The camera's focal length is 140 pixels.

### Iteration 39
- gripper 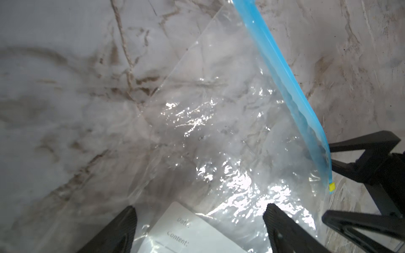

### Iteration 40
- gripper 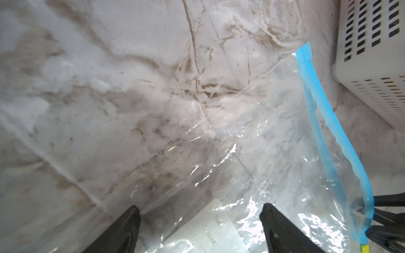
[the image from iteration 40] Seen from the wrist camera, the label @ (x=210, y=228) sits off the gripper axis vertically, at 0.03 m down.
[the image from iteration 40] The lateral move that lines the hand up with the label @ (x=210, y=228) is 0.01 m right.
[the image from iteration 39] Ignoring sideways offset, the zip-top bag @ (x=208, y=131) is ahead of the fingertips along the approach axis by 0.05 m.
